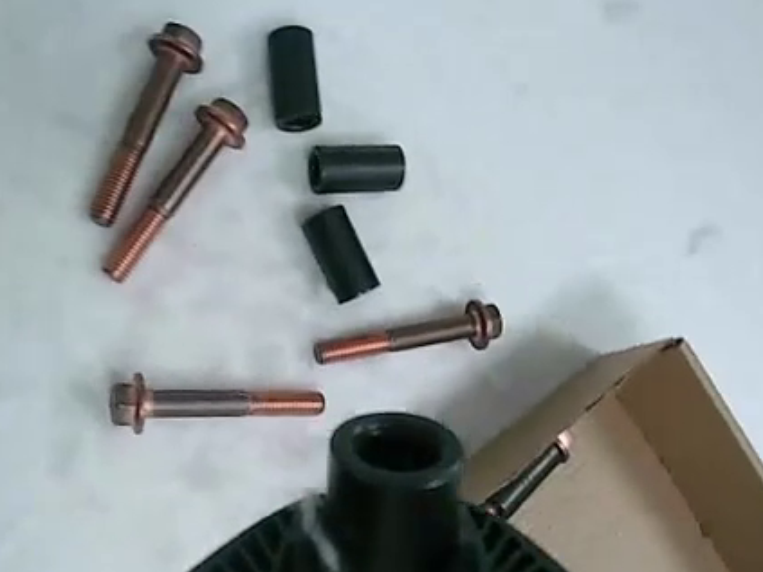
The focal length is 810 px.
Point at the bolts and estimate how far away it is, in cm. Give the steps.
Pixel: (219, 403)
Opposite edges: (110, 403), (323, 403)
Apparent span = 323 − 110 = 213 px
Real span ≈ 7.3 cm
Depth = focal length × real span ÷ apparent span = 810 × 7.3 ÷ 213 = 27.8 cm
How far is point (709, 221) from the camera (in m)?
0.388
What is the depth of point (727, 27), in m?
0.399
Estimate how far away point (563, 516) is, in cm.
34.3
